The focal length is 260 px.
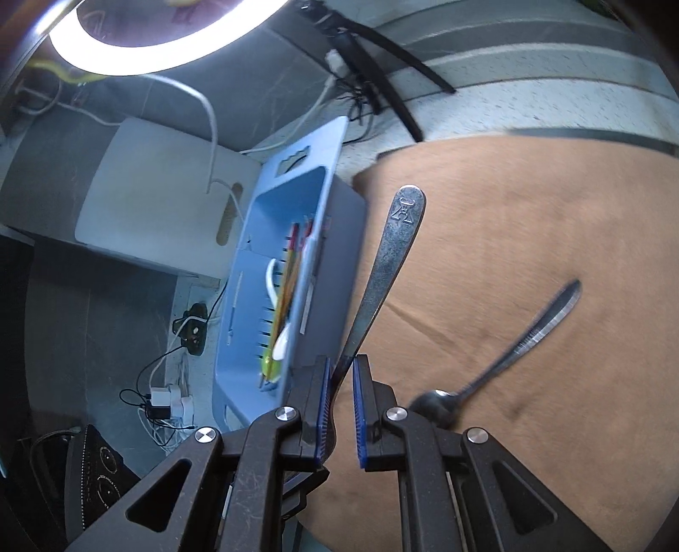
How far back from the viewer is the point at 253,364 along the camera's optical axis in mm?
355

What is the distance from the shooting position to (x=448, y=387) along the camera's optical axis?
0.536 ft

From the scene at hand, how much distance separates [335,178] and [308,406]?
0.658 feet

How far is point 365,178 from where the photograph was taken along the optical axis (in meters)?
0.265

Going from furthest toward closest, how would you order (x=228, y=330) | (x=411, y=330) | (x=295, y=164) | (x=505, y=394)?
(x=228, y=330), (x=295, y=164), (x=411, y=330), (x=505, y=394)

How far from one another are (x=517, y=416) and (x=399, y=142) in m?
0.316

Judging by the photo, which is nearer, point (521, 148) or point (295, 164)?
point (521, 148)

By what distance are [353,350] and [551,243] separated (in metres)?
0.147

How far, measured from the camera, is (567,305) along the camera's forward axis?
0.119 metres

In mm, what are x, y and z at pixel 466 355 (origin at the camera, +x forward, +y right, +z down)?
(161, 85, 41)

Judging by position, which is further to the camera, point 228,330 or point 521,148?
point 228,330

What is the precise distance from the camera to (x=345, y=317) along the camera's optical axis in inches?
9.64

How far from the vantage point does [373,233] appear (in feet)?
0.765

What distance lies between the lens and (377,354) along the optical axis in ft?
0.674

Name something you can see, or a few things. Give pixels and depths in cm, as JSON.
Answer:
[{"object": "fork", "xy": [391, 263], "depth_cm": 11.1}, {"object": "mat", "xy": [530, 221], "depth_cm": 14.2}, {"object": "basket", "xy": [306, 199], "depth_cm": 30.7}, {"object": "spoon", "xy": [504, 356], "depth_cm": 14.2}]

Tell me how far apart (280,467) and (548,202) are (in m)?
0.211

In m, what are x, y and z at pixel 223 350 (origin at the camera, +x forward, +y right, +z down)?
(0.327, -0.159, 0.074)

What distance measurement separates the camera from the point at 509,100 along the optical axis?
0.190 meters
